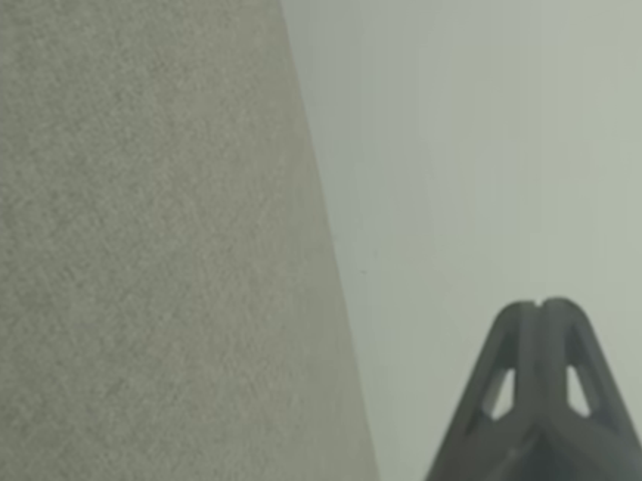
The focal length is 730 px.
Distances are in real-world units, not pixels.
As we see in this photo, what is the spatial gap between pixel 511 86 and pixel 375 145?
0.419ft

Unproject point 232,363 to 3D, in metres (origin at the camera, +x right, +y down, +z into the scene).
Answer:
(-0.034, 0.050, 0.316)

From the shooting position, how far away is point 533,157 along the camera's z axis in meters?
0.600

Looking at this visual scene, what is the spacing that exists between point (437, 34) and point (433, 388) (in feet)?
1.236

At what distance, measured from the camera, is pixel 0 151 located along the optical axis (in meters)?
0.209

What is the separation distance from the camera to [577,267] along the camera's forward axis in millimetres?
646

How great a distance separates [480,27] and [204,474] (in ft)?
1.310

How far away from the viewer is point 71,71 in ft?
0.760

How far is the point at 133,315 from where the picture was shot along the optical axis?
256mm

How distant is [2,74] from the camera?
0.687ft

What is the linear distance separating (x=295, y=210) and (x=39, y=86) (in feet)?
0.572

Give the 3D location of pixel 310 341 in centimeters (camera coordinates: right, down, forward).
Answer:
(-0.5, 5.2, 39.3)

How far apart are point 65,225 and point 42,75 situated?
40 millimetres

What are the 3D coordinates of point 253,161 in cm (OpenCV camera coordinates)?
(-2.7, -3.4, 33.8)

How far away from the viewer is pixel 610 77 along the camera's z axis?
0.545 m

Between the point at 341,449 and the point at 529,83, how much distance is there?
1.049 feet

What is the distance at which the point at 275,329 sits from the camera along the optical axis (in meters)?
0.355

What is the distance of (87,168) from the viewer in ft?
0.778
